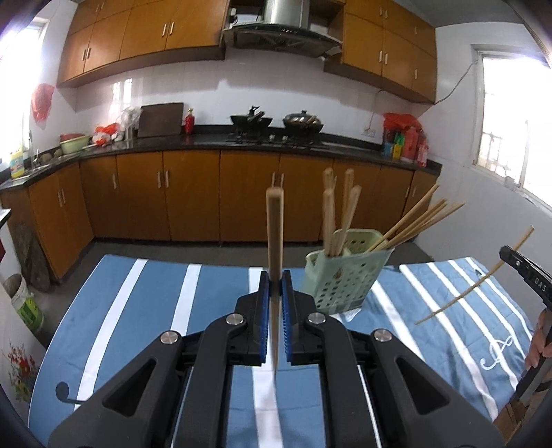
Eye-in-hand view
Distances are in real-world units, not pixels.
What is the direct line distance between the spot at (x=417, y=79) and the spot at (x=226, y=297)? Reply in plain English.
Around 7.4 ft, point to point.
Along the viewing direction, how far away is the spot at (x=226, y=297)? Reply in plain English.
I'd say 1.2 ft.
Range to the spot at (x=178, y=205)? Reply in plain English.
Around 4.5 ft.
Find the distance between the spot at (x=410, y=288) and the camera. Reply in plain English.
1.4 ft from the camera.
